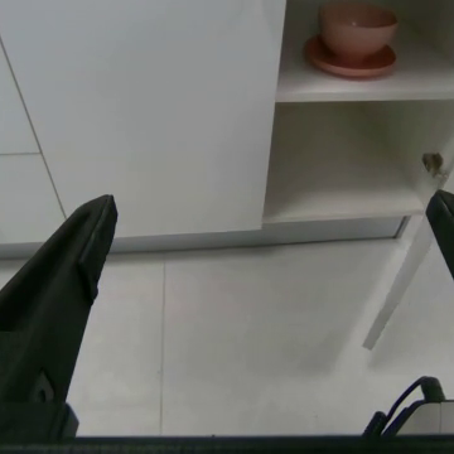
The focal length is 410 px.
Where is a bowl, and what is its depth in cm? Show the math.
Location: (349, 27)
Edges: (320, 32), (394, 32)
Size in the image = 394 − 320 = 74 px
Actual size ≈ 12.6 cm
Depth = focal length × actual size / size in the image = 410 × 12.6 / 74 = 69.8 cm
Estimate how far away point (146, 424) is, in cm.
68.9
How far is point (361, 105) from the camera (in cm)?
111.3
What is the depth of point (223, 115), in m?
0.66
